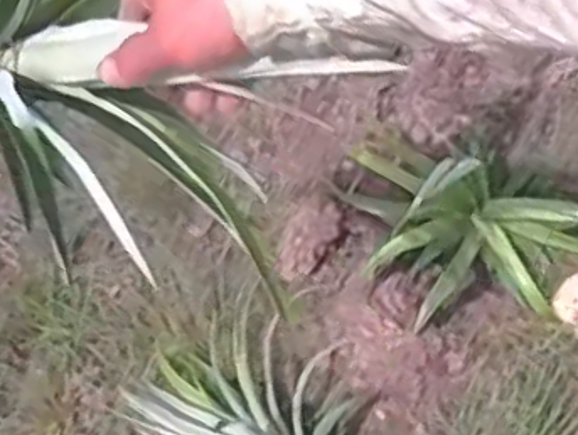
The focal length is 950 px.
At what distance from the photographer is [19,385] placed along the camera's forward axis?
4.872 feet

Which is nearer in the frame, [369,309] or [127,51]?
[127,51]

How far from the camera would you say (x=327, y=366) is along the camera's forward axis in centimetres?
135.2

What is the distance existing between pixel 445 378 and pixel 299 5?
0.869 meters

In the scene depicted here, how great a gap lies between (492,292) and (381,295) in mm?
195

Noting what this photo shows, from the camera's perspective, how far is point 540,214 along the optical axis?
3.999 ft

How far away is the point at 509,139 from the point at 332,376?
0.411 metres

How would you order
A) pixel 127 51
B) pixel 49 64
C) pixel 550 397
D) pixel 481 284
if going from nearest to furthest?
pixel 127 51 → pixel 49 64 → pixel 550 397 → pixel 481 284

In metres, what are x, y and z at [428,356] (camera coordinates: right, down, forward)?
(0.183, 0.182, 1.248)

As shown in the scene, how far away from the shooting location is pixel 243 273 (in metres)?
1.411

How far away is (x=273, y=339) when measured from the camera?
1367mm

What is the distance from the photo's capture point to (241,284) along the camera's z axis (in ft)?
4.600

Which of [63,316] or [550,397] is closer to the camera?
[550,397]

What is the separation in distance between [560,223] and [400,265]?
0.727 feet

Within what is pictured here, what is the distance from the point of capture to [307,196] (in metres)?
1.338

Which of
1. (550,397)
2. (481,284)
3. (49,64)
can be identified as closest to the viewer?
(49,64)

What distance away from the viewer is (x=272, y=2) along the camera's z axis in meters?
0.469

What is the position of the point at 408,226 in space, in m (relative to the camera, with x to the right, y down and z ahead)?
(0.158, 0.012, 1.260)

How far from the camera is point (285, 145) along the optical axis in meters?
1.392

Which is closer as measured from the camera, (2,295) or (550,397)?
(550,397)

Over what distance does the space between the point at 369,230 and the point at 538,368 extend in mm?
291

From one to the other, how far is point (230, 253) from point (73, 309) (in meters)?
0.259

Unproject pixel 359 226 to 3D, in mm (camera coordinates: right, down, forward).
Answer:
(99, 13, 1328)
